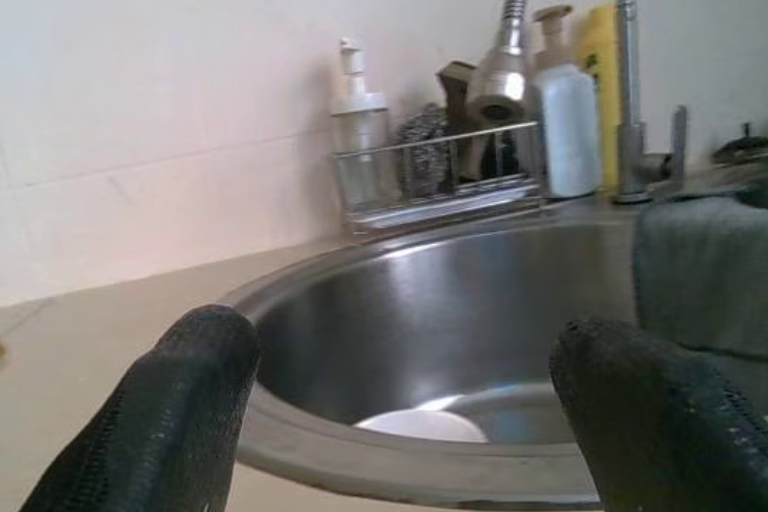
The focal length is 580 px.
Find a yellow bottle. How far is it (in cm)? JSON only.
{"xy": [599, 30], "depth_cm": 60.3}
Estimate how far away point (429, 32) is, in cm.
60.1
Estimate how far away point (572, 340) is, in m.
0.098
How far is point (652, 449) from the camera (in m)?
0.073
